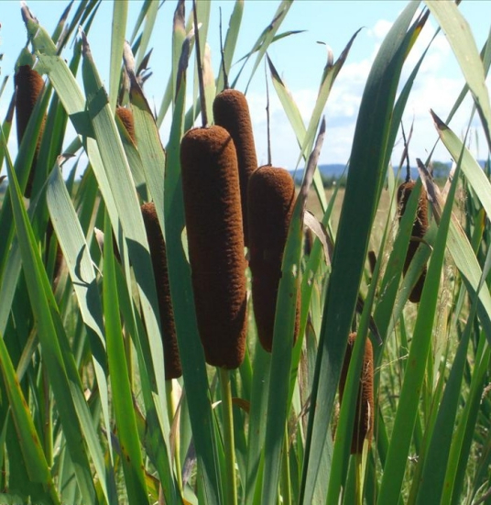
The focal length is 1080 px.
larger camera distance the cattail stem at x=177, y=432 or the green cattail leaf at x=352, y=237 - The cattail stem
